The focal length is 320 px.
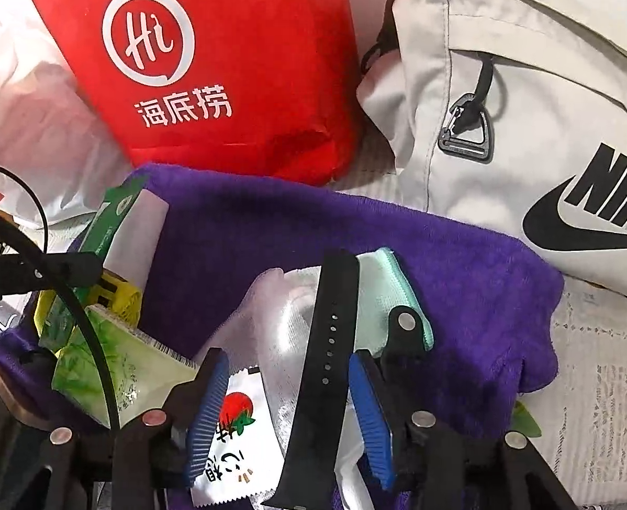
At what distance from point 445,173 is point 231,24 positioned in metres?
0.156

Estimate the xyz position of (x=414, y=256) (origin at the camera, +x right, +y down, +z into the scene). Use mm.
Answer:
(62, 1, 191)

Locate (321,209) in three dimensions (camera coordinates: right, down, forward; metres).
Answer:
(0.005, -0.030, 0.211)

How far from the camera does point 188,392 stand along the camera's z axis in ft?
0.266

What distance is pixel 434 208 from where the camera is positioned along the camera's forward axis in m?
0.193

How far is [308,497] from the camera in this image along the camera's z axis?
0.341 ft

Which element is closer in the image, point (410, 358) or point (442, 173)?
point (410, 358)

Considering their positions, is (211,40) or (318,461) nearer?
(318,461)

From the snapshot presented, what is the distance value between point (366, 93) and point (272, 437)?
0.708 ft

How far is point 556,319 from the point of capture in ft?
0.538

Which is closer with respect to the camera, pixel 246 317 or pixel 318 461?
pixel 318 461

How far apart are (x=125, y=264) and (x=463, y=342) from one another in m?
0.220

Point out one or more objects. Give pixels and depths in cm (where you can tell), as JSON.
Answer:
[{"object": "backpack", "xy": [544, 128], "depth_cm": 13.2}, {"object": "black strap", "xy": [324, 363], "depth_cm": 13.2}, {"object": "grey bag", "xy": [571, 137]}, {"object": "red bag", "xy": [220, 48], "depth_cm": 16.8}, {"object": "towel", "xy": [465, 306], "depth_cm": 16.7}]

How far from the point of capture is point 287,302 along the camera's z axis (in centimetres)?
14.8

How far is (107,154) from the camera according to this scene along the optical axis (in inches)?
11.43

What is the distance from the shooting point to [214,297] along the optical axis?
0.684ft

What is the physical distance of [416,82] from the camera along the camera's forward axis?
0.176m

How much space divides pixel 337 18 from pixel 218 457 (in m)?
0.280
